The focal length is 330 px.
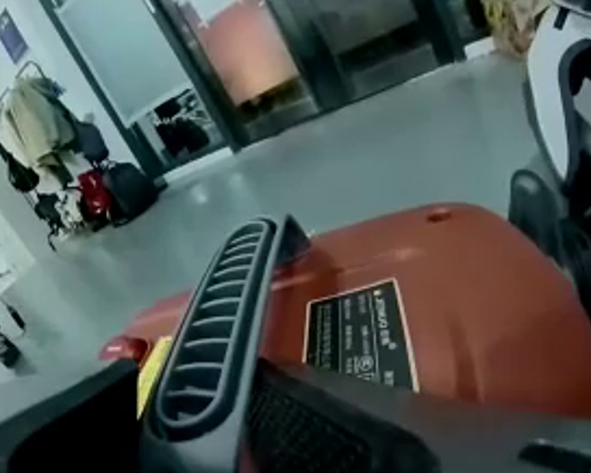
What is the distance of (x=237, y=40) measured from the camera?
2.058 metres

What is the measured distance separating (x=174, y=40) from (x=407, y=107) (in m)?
1.669

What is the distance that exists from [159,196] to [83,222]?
774 mm

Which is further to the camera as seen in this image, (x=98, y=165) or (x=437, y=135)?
(x=98, y=165)

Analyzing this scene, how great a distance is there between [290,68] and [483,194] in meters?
1.728

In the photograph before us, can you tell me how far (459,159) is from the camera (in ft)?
3.591

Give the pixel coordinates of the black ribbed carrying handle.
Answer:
[220,300]

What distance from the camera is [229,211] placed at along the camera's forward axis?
1.569m

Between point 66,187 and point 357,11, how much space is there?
2.748m

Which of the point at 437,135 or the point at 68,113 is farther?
the point at 68,113

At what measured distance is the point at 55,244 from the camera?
2831 mm

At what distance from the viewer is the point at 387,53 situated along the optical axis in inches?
79.63

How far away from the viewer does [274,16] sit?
6.364 feet

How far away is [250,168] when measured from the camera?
202.6 centimetres

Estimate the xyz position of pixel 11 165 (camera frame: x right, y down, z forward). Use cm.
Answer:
(-266.3, -64.8, 230.3)

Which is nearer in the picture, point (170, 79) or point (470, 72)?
point (470, 72)

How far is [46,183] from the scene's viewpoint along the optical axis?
101.88 inches

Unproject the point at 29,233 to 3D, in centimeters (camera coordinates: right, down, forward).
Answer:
(-278.2, 2.7, 272.7)
